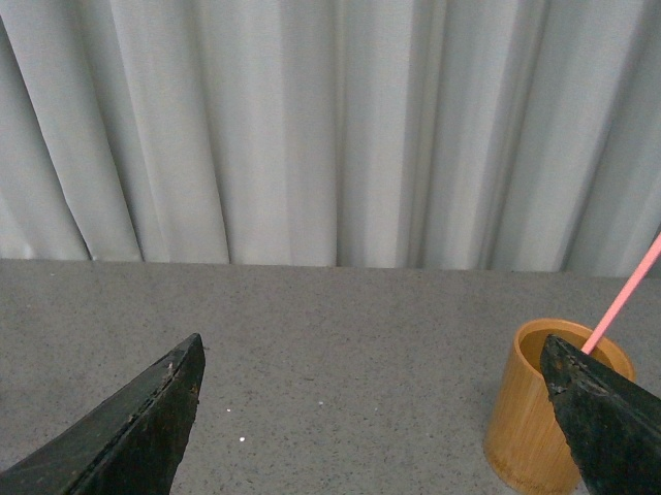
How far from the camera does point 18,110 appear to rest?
0.54 m

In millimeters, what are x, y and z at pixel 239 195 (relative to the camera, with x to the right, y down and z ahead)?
(-138, -86, 619)

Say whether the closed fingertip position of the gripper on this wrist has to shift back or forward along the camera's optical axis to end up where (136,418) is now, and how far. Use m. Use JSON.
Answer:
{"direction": "back", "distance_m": 0.029}

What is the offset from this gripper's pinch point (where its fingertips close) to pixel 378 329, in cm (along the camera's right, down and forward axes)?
(5.3, 7.6, 42.4)

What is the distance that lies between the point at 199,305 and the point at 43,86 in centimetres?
33.5

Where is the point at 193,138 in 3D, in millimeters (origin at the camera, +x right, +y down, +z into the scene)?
(-183, -153, 549)

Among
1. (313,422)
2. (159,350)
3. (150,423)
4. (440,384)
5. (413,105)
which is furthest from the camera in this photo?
(413,105)

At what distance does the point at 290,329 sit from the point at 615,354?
13.54 inches

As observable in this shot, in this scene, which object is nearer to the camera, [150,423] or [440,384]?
[150,423]

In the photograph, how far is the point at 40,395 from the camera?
1.434 ft

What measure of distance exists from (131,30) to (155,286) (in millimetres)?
337

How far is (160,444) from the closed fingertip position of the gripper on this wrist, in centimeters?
4.8

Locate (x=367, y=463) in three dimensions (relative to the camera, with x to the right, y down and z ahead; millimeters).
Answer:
(33, 192, 370)

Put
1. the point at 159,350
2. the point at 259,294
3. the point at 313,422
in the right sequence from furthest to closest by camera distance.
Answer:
the point at 259,294
the point at 159,350
the point at 313,422

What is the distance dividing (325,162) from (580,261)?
0.46 meters

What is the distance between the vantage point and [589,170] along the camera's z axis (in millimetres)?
560

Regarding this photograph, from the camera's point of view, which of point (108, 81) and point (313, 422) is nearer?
point (313, 422)

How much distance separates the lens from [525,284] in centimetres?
61.5

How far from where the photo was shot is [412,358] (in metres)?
0.48

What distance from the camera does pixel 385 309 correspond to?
1.832 ft

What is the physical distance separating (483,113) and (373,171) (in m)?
0.16

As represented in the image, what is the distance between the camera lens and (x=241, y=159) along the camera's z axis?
588 mm

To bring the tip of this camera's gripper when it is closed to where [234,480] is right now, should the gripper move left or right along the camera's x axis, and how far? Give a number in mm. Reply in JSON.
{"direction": "left", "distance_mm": 91}

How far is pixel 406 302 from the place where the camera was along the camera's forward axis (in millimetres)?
573

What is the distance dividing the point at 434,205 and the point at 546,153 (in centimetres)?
17.2

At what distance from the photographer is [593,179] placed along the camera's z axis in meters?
0.59

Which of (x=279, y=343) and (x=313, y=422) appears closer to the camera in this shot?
(x=313, y=422)
